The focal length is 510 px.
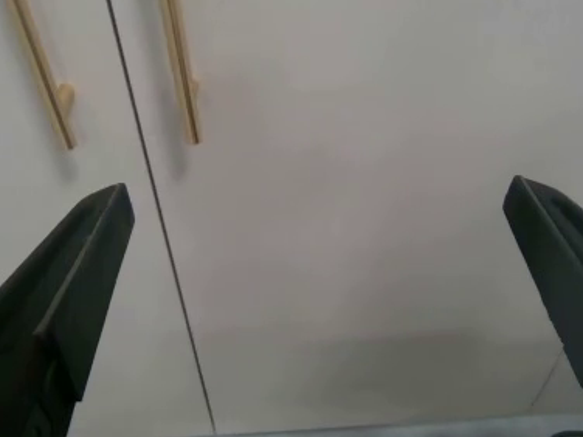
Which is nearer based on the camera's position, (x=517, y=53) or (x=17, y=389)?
(x=17, y=389)

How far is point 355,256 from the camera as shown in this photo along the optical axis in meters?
0.407

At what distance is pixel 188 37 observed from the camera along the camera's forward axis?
0.277 m

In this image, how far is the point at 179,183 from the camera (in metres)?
0.342

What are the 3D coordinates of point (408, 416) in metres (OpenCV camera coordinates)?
(0.141, 0.238, 0.598)

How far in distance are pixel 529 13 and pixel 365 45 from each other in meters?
0.098

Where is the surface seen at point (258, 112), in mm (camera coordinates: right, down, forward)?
(-21, -67, 313)

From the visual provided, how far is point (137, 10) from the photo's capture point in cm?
26.5

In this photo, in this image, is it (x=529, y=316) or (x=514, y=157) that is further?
(x=529, y=316)

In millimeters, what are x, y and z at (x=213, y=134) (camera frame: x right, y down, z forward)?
(-50, -54, 319)

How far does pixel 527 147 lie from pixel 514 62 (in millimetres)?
71

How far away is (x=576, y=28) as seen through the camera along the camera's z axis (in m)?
0.300

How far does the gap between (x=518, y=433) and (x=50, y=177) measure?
709 mm

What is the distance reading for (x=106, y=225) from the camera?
10.9 centimetres

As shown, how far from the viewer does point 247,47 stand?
28.5 cm

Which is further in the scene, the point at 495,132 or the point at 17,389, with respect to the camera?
the point at 495,132

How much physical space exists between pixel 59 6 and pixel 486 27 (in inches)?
9.41

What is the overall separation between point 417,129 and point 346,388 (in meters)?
0.320

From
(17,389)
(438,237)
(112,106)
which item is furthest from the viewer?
(438,237)

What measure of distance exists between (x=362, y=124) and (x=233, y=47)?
9.7cm

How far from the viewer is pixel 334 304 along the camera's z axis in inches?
17.53

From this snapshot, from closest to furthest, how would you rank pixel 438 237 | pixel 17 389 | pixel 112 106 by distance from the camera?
pixel 17 389 → pixel 112 106 → pixel 438 237

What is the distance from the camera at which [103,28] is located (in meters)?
0.269
